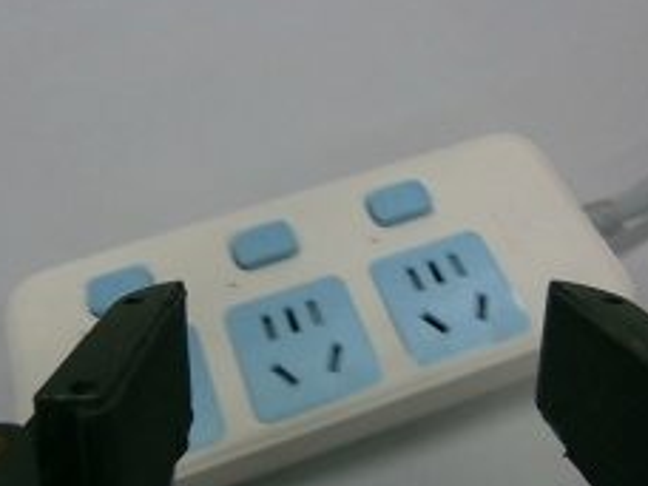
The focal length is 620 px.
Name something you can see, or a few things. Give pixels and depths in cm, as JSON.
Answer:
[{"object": "strip", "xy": [311, 353], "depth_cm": 15.9}]

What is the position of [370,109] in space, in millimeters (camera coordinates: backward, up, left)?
(-250, 53, -19)

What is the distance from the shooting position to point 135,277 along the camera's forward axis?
0.174 metres

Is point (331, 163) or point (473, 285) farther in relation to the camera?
point (331, 163)

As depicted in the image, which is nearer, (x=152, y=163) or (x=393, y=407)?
(x=393, y=407)

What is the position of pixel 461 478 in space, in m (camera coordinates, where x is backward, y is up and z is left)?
(-0.171, -0.067, -0.039)

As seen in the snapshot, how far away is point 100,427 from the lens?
0.217 ft

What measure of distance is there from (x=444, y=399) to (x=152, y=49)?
19.7 cm

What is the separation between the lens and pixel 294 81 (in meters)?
0.260

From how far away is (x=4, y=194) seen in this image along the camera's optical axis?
0.751ft

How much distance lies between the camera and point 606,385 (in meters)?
0.083

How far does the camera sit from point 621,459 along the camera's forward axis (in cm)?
8.0

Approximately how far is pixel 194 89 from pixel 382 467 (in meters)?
0.168

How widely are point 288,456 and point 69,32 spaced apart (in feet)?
0.718

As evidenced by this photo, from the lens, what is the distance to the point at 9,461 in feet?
0.207

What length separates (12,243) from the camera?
21.7 cm

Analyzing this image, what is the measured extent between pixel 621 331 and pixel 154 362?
0.063 m

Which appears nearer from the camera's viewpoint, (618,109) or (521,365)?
(521,365)
